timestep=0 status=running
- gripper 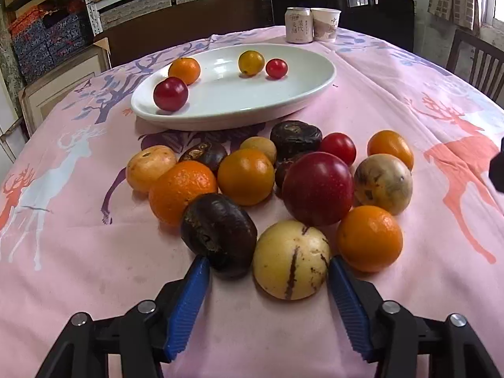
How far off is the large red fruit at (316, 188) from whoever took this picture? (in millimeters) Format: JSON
{"answer_mm": 114}
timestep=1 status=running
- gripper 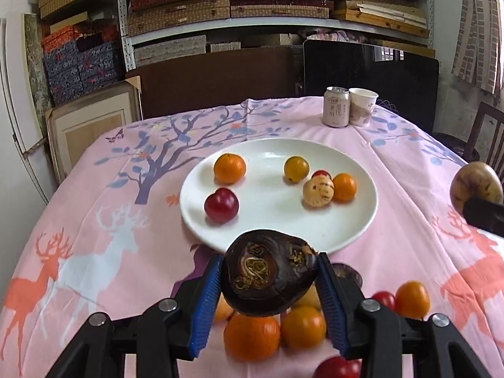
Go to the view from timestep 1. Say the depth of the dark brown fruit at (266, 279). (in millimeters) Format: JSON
{"answer_mm": 101}
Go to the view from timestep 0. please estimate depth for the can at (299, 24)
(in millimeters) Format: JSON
{"answer_mm": 443}
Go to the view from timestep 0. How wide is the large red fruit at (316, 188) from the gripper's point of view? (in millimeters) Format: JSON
{"answer_mm": 39}
